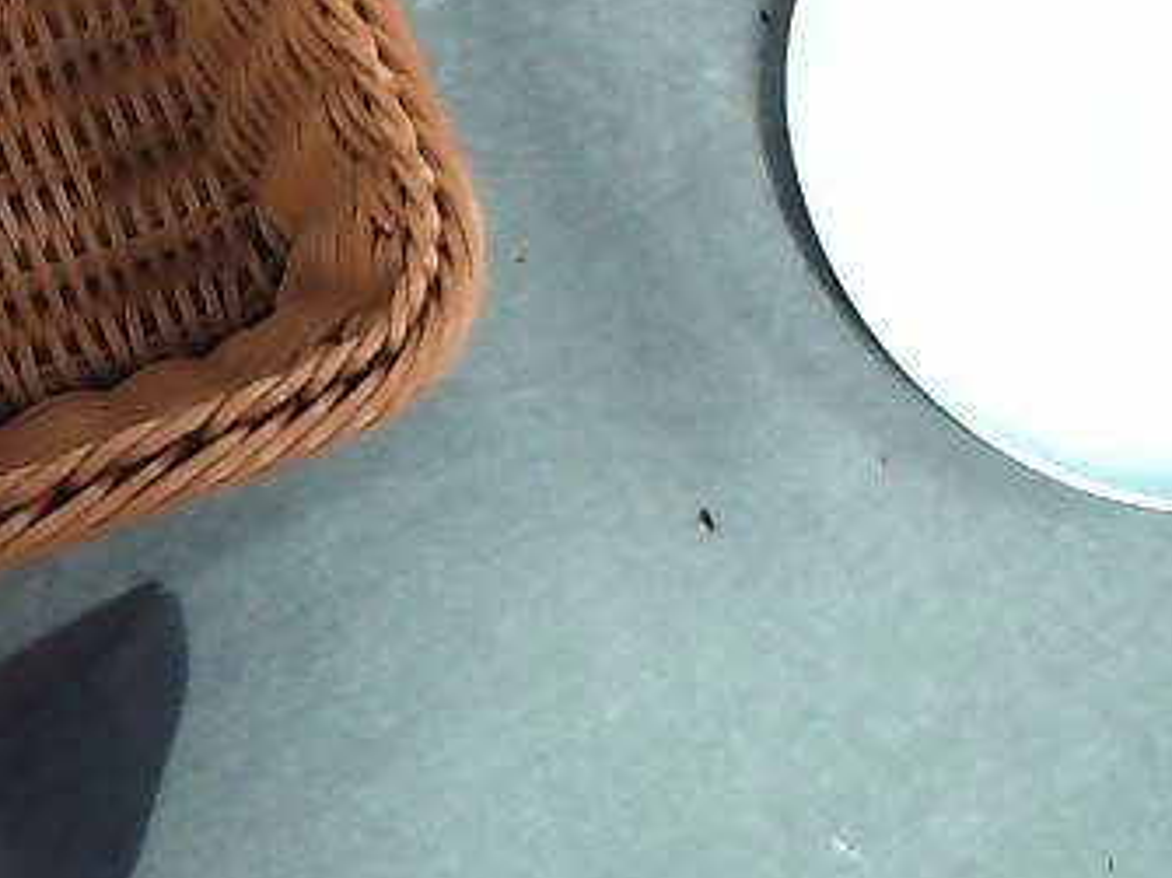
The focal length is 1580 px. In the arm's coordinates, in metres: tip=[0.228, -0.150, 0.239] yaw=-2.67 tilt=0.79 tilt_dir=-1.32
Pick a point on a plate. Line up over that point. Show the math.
Plate: at (1145, 138)
Going straight down, the gripper lands at: (552, 812)
Gap right in the image ~ 0.138 m
Gap up in the image ~ 0.159 m
Image right, in the arm's axes = (cos(yaw), sin(yaw)) = (cos(-2.67), sin(-2.67)) = (-0.891, -0.454)
Image up, in the arm's axes = (-sin(yaw), cos(yaw)) = (0.454, -0.891)
Move = gap right * image right + gap up * image up = 0.138 * (-0.891, -0.454) + 0.159 * (0.454, -0.891) = (-0.051, -0.204) m
Target = tip + move = (0.228, -0.150) + (-0.051, -0.204) = (0.177, -0.354) m
Distance to move = sqrt((-0.051)**2 + (-0.204)**2) = 0.210 m
Lined up to begin with (within 0.02 m)? 0.210 >= 0.02, so no
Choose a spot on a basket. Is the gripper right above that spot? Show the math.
Basket: at (22, 96)
Going straight down, the gripper lands at: (552, 812)
Gap right in the image ~ -0.117 m
Gap up in the image ~ 0.137 m
Image right, in the arm's axes = (cos(yaw), sin(yaw)) = (cos(-2.67), sin(-2.67)) = (-0.891, -0.454)
Image up, in the arm's axes = (-sin(yaw), cos(yaw)) = (0.454, -0.891)
Move = gap right * image right + gap up * image up = -0.117 * (-0.891, -0.454) + 0.137 * (0.454, -0.891) = (0.166, -0.069) m
Target = tip + move = (0.228, -0.150) + (0.166, -0.069) = (0.394, -0.219) m
Distance to move = sqrt(0.166**2 + (-0.069)**2) = 0.180 m
Lined up (within 0.02 m)? 0.180 >= 0.02, so no
